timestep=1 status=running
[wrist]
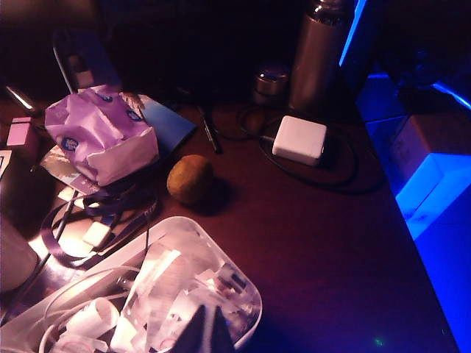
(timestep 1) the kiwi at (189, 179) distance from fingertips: 36.1 cm
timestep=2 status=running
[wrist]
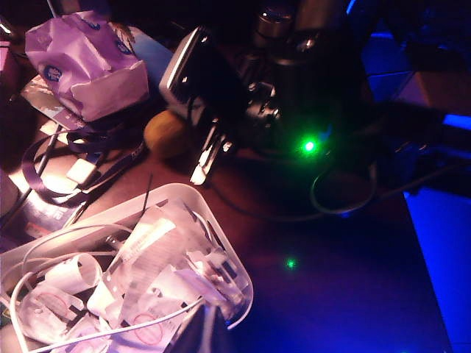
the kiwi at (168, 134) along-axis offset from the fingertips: 32.7 cm
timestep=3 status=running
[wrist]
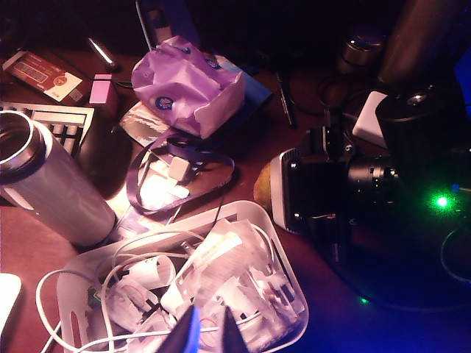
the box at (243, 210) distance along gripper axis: 24.7 cm
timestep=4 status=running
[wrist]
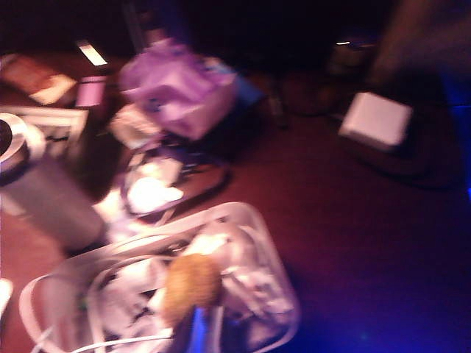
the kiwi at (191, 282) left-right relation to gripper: left
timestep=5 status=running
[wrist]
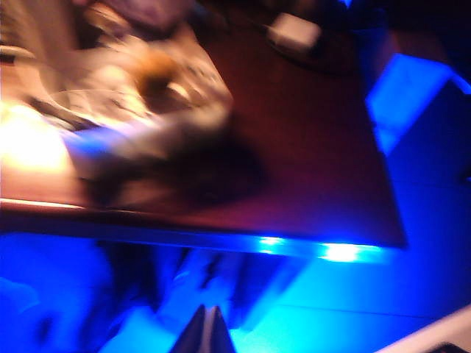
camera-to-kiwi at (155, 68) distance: 43.5 cm
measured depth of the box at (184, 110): 43.4 cm
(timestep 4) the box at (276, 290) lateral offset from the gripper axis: 4.1 cm to the right
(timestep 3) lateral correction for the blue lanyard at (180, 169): left
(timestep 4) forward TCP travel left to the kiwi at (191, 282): 14.8 cm
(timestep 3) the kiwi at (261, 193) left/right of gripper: right
